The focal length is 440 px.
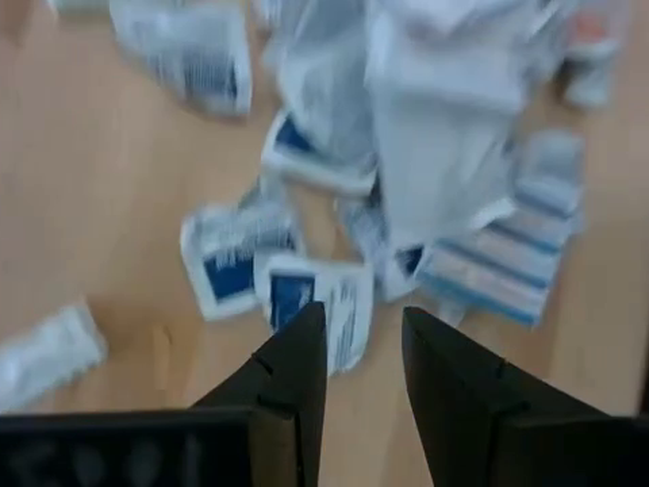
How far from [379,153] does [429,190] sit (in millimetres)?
24

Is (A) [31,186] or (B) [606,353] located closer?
(A) [31,186]

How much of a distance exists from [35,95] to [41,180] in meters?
0.03

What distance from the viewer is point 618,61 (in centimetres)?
23.2

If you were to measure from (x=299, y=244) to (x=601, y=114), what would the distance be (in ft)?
0.58

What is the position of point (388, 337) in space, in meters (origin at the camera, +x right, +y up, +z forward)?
(0.028, -0.041, 0.192)

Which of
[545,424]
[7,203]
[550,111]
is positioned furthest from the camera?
[550,111]

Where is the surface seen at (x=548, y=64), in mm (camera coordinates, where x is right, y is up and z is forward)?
(89, 72, 173)

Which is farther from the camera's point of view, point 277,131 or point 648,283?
point 648,283

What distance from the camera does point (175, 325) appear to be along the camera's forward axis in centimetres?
16.8

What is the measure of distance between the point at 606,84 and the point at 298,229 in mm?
179

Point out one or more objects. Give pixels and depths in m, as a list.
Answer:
- wood table [30, 177]: 0.155 m
- blue-and-white packet [349, 300]: 0.181 m

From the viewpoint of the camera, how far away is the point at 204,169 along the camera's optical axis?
172 millimetres

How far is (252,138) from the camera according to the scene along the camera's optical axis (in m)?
0.18

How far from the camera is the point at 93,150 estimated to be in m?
0.16

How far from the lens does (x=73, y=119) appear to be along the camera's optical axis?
0.524 ft

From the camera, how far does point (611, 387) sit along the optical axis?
22.7cm

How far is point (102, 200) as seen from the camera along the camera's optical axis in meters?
0.16
